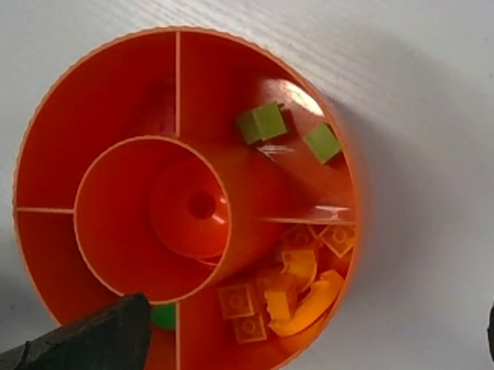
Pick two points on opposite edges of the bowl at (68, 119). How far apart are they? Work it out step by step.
Physical size ≈ 15.6 cm
Opposite edges: (41, 103), (337, 305)
Size in pixels = √((337 - 41)² + (305 - 103)²) = 358 px
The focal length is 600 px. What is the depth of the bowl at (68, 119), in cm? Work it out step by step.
Distance from the camera = focal length × physical size / size in pixels = 600 × 15.6 / 358 = 26.1 cm
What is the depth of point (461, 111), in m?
0.311
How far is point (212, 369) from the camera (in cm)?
26.7
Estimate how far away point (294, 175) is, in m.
0.301
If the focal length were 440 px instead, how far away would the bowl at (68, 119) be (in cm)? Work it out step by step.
Distance from the camera = focal length × physical size / size in pixels = 440 × 15.6 / 358 = 19.2 cm
